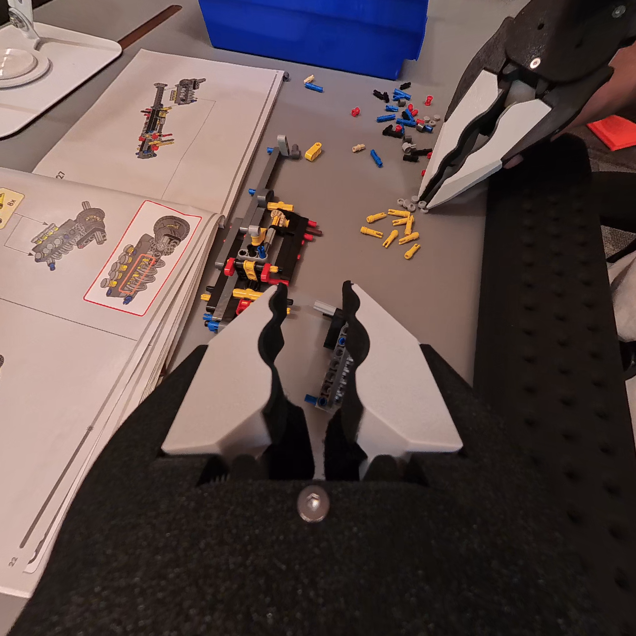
Which one is closer up, the grey studded beam sub-assembly near 335,371 or the instruction booklet near 103,275? -> The grey studded beam sub-assembly.
Point 282,461 is how far from the camera? [m] No need to be exact. -> 0.17 metres.
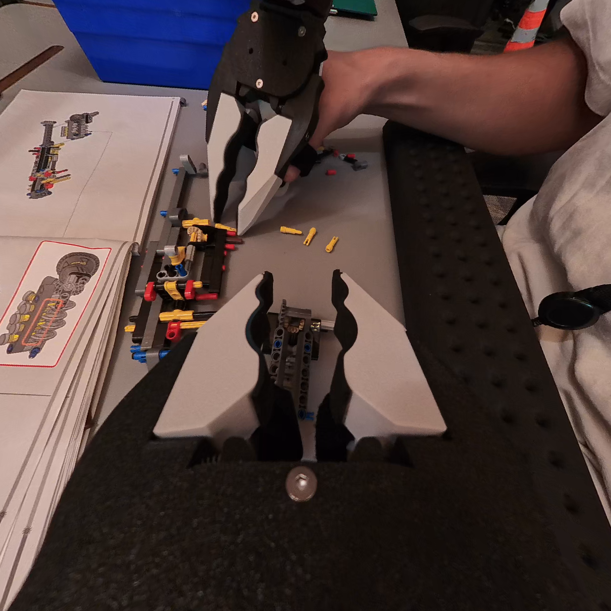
Which one is closer up, the gear subassembly near 292,350 or point 473,8? -> The gear subassembly near 292,350.
Point 91,325 is how far from the camera? [m] No need to be exact. -> 0.18 metres.
